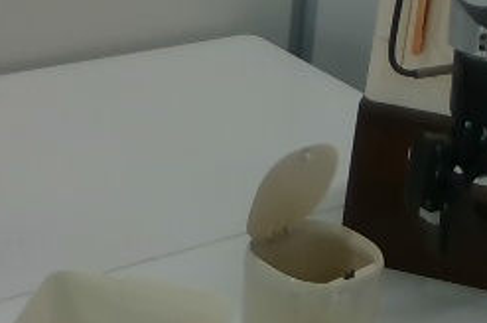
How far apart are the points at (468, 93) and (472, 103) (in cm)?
0.8
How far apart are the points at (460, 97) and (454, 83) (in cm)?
1.4
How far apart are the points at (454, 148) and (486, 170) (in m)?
0.04
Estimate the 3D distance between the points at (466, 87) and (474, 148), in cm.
5.3
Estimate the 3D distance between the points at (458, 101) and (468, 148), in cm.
3.9
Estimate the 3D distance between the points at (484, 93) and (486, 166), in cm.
7.2
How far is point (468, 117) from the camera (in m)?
0.96
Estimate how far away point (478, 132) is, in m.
0.97
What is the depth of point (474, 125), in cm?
96.7
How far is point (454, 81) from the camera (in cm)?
96.4
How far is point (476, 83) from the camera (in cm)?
94.2
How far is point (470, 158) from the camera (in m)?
0.98
